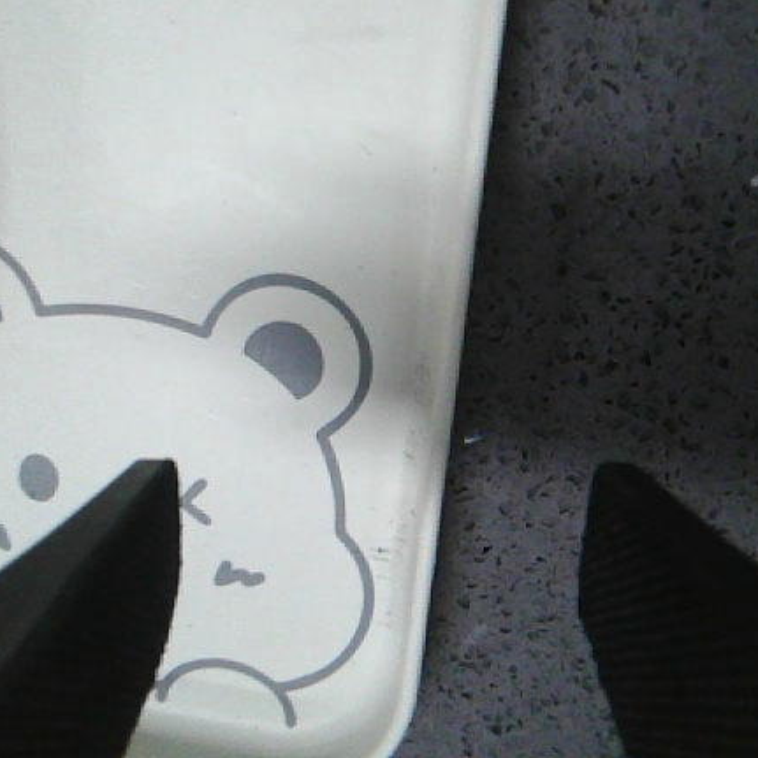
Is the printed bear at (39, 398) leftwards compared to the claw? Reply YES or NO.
YES
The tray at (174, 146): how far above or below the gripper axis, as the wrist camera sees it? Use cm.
up by 3.9 cm
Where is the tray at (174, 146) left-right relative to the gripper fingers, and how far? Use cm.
left by 4.0 cm
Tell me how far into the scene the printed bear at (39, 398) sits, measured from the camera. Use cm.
around 18.5 cm
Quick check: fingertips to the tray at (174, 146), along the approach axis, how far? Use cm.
around 6.6 cm
